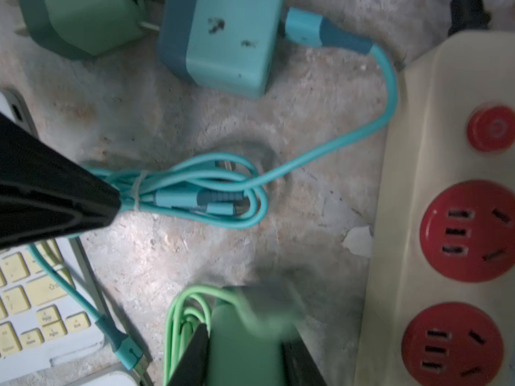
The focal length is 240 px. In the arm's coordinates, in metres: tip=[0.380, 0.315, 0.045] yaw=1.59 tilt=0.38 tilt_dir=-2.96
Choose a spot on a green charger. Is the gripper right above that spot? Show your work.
Green charger: pixel (244, 370)
Spot straight below the gripper: (241, 339)
Offset right in the picture ≈ 0.002 m
Offset up in the picture ≈ 0.004 m
Picture right, in the arm's axes = (cos(yaw), sin(yaw)) = (cos(1.59), sin(1.59)) = (-0.019, 1.000)
Picture up, in the arm's axes = (-sin(yaw), cos(yaw)) = (-1.000, -0.019)
Move = offset right * picture right + offset up * picture up = 0.002 * (-0.019, 1.000) + 0.004 * (-1.000, -0.019) = (-0.004, 0.002) m
Target = tip + move = (0.380, 0.315) + (-0.004, 0.002) = (0.376, 0.317) m
Length of the move = sqrt((-0.004)^2 + 0.002^2) = 0.004 m
Lined up (within 0.02 m)? 0.004 < 0.02, so yes
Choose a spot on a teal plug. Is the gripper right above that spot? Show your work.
Teal plug: pixel (126, 352)
Spot straight below the gripper: (241, 339)
Offset right in the picture ≈ -0.068 m
Offset up in the picture ≈ -0.034 m
Picture right, in the arm's axes = (cos(yaw), sin(yaw)) = (cos(1.59), sin(1.59)) = (-0.019, 1.000)
Picture up, in the arm's axes = (-sin(yaw), cos(yaw)) = (-1.000, -0.019)
Move = offset right * picture right + offset up * picture up = -0.068 * (-0.019, 1.000) + (-0.034) * (-1.000, -0.019) = (0.035, -0.067) m
Target = tip + move = (0.380, 0.315) + (0.035, -0.067) = (0.415, 0.248) m
Length of the move = sqrt(0.035^2 + (-0.067)^2) = 0.076 m
Lined up (within 0.02 m)? 0.076 >= 0.02, so no
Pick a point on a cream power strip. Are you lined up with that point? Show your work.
Cream power strip: pixel (473, 80)
Spot straight below the gripper: (241, 339)
Offset right in the picture ≈ 0.083 m
Offset up in the picture ≈ 0.091 m
Picture right, in the arm's axes = (cos(yaw), sin(yaw)) = (cos(1.59), sin(1.59)) = (-0.019, 1.000)
Picture up, in the arm's axes = (-sin(yaw), cos(yaw)) = (-1.000, -0.019)
Move = offset right * picture right + offset up * picture up = 0.083 * (-0.019, 1.000) + 0.091 * (-1.000, -0.019) = (-0.093, 0.081) m
Target = tip + move = (0.380, 0.315) + (-0.093, 0.081) = (0.287, 0.396) m
Length of the move = sqrt((-0.093)^2 + 0.081^2) = 0.123 m
Lined up (within 0.02 m)? 0.123 >= 0.02, so no
